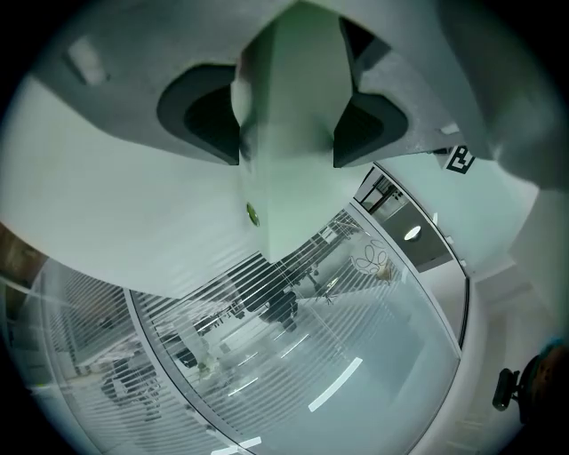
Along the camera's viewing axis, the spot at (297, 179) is 3.7 in out.
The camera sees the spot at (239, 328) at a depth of 13.5 in.
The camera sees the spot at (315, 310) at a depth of 16.4 in.
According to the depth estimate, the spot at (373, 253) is 14.8 in from the camera.
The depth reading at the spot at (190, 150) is 1.9 in.
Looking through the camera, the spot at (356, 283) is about 19.2 in away.
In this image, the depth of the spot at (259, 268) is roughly 17.3 in.
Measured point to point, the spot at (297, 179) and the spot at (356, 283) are 21.5 in apart.
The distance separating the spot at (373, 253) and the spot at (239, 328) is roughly 18.7 in.
